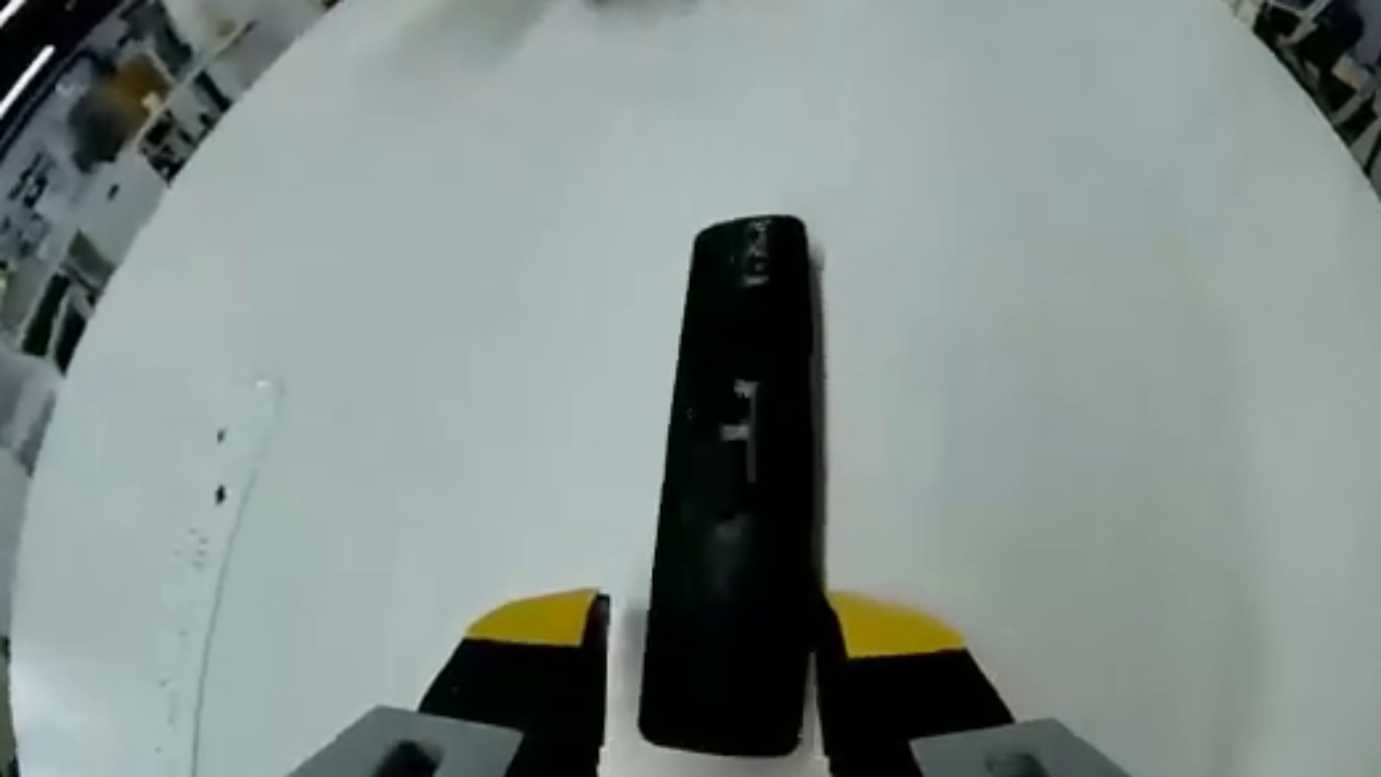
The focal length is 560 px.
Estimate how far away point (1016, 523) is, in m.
0.138
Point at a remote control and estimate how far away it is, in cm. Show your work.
Position in the image: (732, 481)
Opposite edges: (663, 476), (822, 492)
Size in pixels = sqrt((822 - 663)**2 + (492 - 476)**2) = 160 px
Real size ~ 4.3 cm
Distance from the camera = focal length * real size / size in pixels = 560 * 4.3 / 160 = 15.1 cm
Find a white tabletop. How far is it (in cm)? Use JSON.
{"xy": [1090, 298], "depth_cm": 17.3}
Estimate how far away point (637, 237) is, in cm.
22.5
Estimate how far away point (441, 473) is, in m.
0.180
